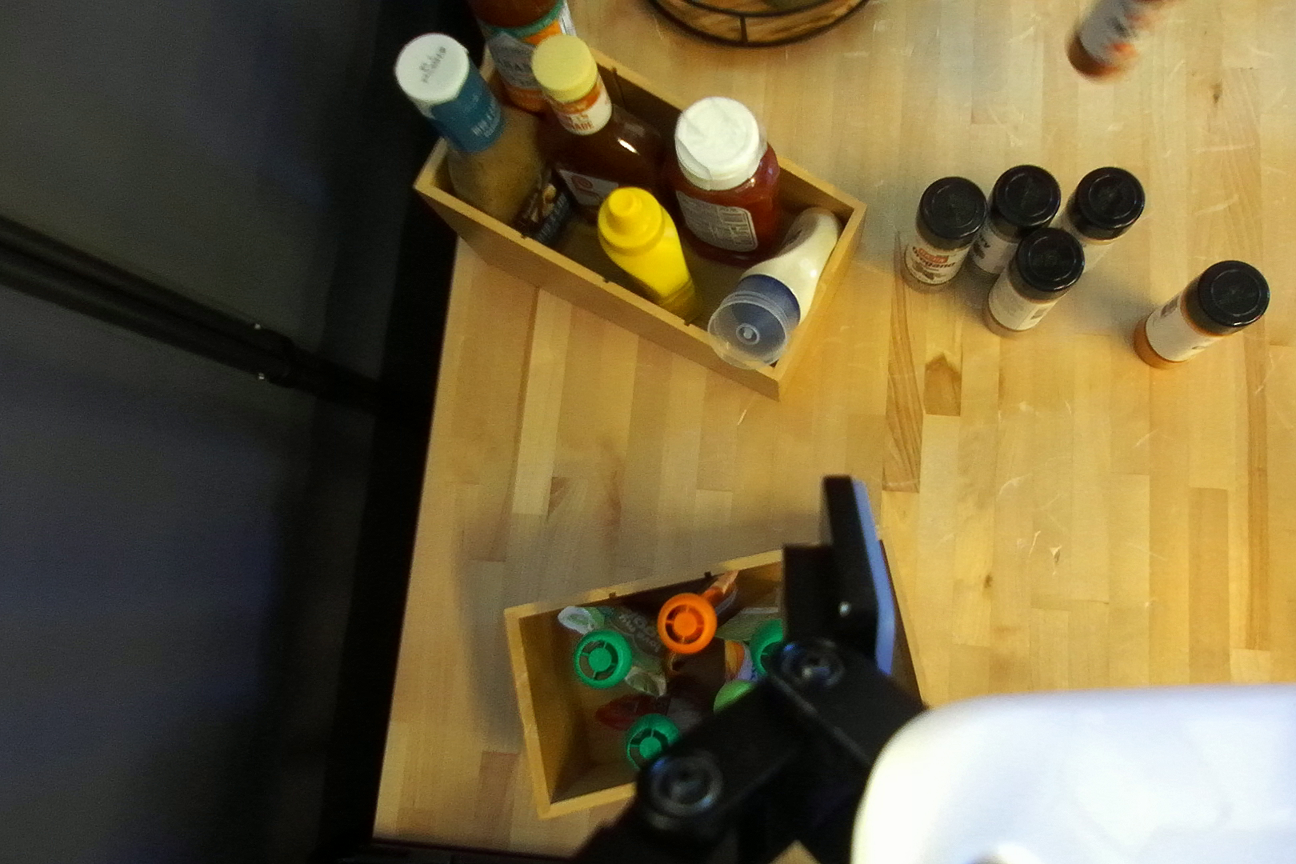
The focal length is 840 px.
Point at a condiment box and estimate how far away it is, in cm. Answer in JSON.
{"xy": [571, 271], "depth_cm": 57.2}
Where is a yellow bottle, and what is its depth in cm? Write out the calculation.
Position in the image: (640, 241)
Opposite edges: (629, 274), (677, 234)
Size in pixels = sqrt((677 - 629)^2 + (274 - 234)^2) = 62 px
Physical size ≈ 3.9 cm
Depth = focal length * physical size / size in pixels = 840 * 3.9 / 62 = 52.8 cm
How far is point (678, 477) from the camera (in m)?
0.64
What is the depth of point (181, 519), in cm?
62.1
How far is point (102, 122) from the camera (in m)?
0.55
